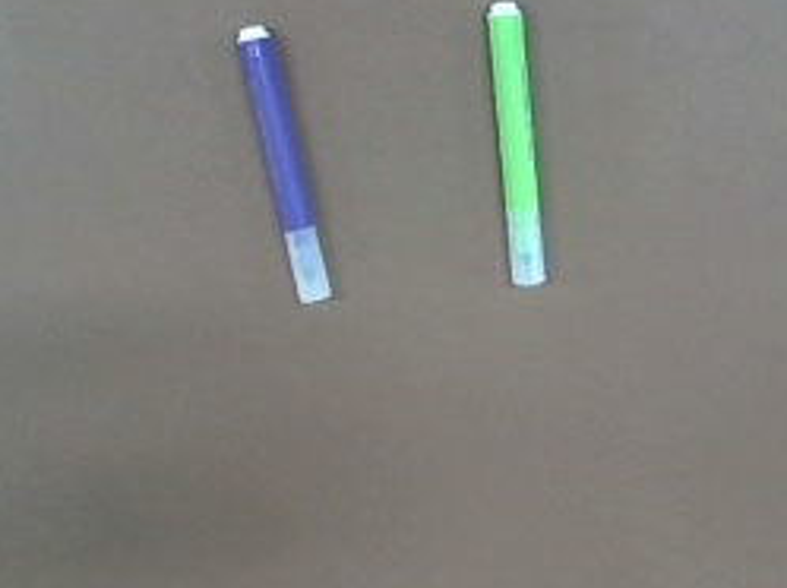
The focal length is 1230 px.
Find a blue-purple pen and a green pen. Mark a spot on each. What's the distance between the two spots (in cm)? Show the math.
Blue-purple pen: pixel (257, 45), depth ~ 57.5 cm
Green pen: pixel (500, 23), depth ~ 56.9 cm
Gap across the image ~ 11.4 cm
Depth gap = 57.5 - 56.9 = 0.6 cm
Straight-line distance = sqrt(gap across the image**2 + depth gap**2) = sqrt(11.4**2 + 0.6**2) = 11.4 cm
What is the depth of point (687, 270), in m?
0.584
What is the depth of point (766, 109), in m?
0.573
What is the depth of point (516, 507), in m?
0.602
